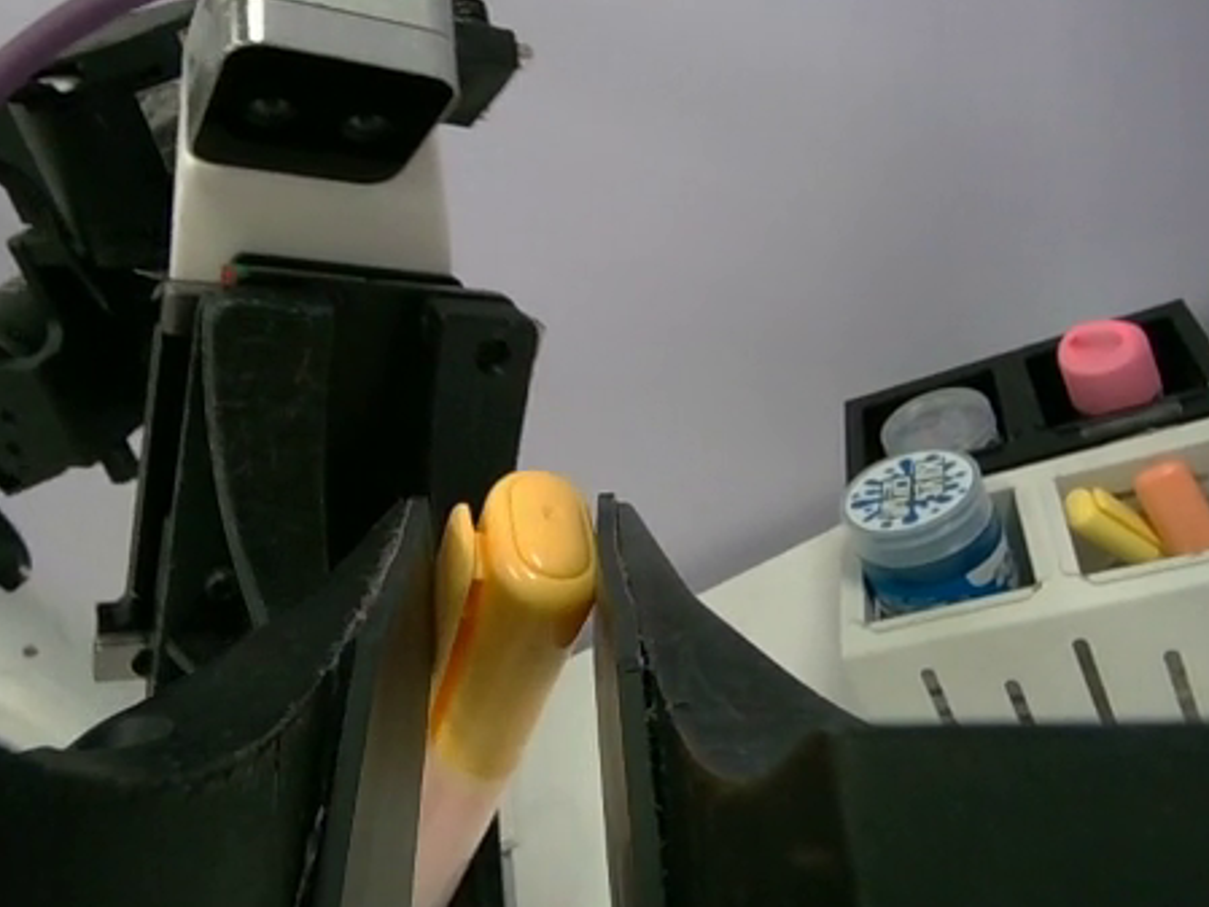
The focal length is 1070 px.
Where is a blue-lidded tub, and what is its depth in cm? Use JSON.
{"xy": [922, 518], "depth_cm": 44.5}
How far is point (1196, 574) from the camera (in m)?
0.406
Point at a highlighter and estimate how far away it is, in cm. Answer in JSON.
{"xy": [515, 571], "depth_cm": 12.9}
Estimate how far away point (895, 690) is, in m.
0.468
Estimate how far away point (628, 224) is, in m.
0.698
